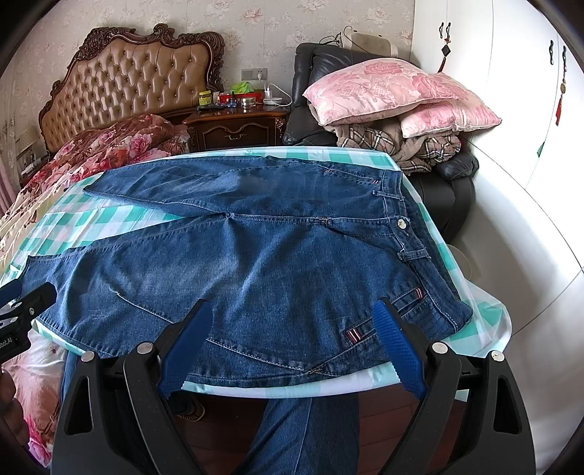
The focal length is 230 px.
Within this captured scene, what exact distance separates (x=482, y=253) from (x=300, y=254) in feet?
3.258

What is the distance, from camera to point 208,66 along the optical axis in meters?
1.056

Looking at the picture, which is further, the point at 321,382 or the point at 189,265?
the point at 189,265

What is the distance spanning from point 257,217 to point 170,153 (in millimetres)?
951

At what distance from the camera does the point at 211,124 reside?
103.3 cm

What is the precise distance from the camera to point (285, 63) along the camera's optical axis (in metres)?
1.151

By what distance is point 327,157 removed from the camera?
0.553 metres

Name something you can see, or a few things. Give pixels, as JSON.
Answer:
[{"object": "green-and-white check cloth", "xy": [485, 322]}]

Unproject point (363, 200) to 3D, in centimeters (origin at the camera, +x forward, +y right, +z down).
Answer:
(37.2, 12.1, -7.2)

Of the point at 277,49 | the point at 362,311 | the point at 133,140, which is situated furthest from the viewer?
the point at 277,49

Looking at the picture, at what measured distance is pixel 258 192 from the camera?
0.395 metres

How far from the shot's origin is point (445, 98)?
0.555 meters

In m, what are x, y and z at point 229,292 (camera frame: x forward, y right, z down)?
(0.264, -0.080, 0.062)

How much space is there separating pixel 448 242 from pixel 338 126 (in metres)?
0.766

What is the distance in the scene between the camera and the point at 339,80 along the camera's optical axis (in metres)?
0.713

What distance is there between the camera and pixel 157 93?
110.9 cm

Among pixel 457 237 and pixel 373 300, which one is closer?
pixel 373 300

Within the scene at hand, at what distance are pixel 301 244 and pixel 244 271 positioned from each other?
0.088 metres
